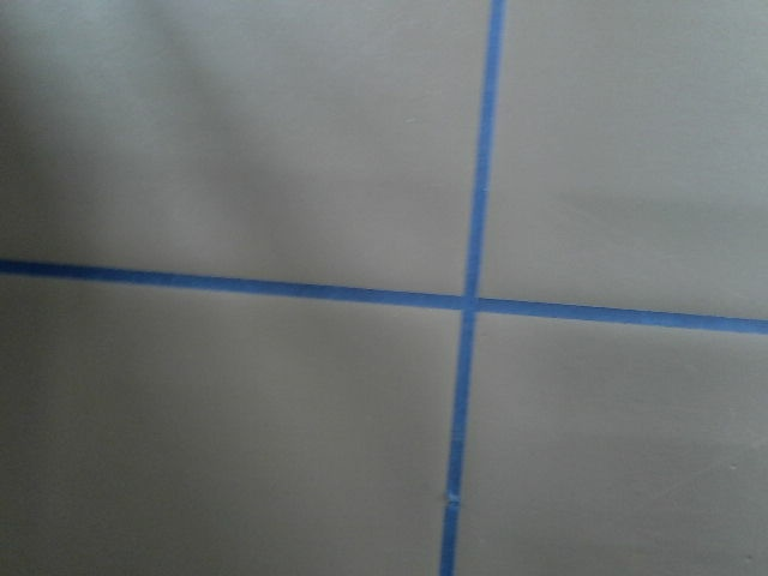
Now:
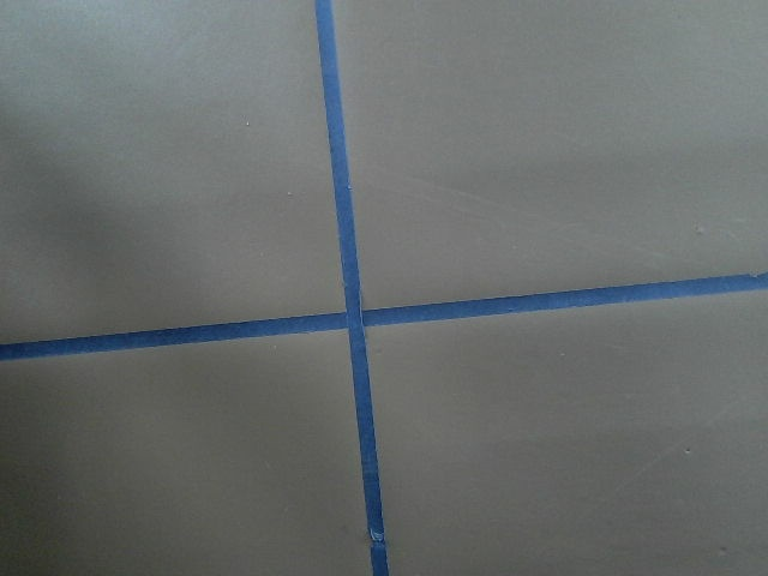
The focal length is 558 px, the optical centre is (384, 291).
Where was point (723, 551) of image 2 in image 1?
[750, 560]
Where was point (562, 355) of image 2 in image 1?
[641, 366]
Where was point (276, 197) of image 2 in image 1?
[419, 187]
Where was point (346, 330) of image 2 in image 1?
[459, 312]
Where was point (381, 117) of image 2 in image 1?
[521, 136]
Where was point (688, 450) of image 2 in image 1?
[734, 466]
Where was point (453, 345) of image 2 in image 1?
[549, 340]
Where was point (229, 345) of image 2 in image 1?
[355, 307]
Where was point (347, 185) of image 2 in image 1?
[482, 188]
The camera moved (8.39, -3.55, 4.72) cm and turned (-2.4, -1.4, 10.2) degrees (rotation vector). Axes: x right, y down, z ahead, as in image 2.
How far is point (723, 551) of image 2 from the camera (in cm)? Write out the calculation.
In image 1: (750, 560)
Lens distortion: small
Without the rotation = (750, 560) rotated by (2.4, 1.4, -10.2) degrees = (804, 467)
Disparity in y = 467 − 551 = -84 px
Pixels from centre = 467 − 291 = 176 px
Depth = (focal length × move down − pixels from centre × move ahead) / disparity = (558 × (-3.55) − 176 × 4.72) / (-84) = (-1980.9 − 830.72) / (-84) = -2811.62 / (-84) = 33.5 cm
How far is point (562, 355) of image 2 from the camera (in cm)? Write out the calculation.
In image 1: (641, 366)
Lens distortion: small
Without the rotation = (641, 366) rotated by (2.4, 1.4, -10.2) degrees = (664, 295)
Disparity in x = 664 − 562 = 102 px
Pixels from centre = 664 − 384 = 280 px
Depth = (focal length × move right − pixels from centre × move ahead) / disparity = (558 × 8.39 − 280 × 4.72) / 102 = (4681.62 − 1321.6) / 102 = 3360.02 / 102 = 32.9 cm
